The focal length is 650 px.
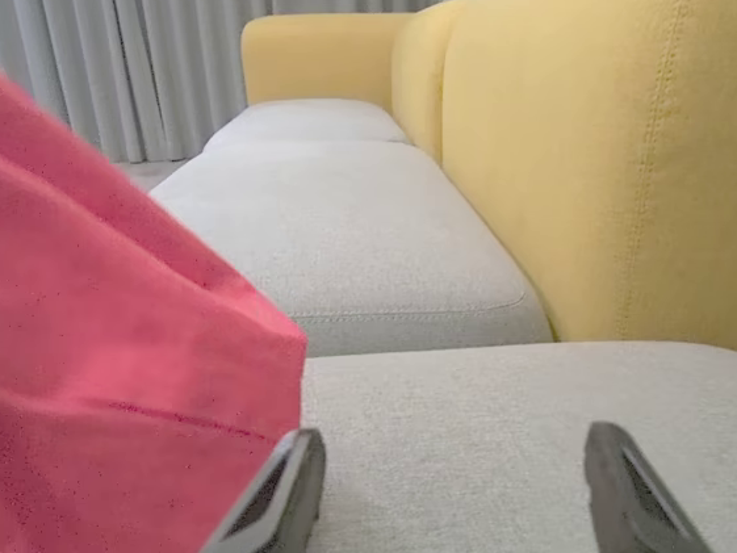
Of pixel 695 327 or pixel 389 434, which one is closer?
pixel 389 434

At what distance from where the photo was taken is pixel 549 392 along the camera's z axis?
388mm

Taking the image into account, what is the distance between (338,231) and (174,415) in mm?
609

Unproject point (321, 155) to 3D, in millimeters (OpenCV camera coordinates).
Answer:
(-88, -229, 1344)

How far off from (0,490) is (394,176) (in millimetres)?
1012

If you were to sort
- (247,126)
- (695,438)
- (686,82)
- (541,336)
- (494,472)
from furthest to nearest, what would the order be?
(247,126)
(541,336)
(686,82)
(695,438)
(494,472)

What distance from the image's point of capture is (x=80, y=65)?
11.757ft

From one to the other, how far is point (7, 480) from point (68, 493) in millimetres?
18

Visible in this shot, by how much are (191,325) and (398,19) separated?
2.82 meters

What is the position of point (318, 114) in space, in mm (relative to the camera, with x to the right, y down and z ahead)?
(-152, -507, 2242)

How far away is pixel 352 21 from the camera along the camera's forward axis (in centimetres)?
285.2

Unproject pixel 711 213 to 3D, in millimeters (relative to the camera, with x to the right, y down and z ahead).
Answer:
(297, -57, 551)

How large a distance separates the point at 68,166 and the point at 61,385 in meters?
0.08

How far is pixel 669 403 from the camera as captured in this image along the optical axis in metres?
0.37

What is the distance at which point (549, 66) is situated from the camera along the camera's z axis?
772 millimetres

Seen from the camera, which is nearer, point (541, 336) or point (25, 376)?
point (25, 376)

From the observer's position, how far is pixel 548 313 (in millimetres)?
734

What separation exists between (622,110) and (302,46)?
8.134 feet

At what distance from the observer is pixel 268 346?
22.1 cm

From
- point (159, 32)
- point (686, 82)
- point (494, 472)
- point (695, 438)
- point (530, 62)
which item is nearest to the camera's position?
point (494, 472)

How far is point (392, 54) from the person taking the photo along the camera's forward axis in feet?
9.01

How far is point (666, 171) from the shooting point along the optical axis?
0.55m

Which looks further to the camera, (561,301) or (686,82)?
(561,301)
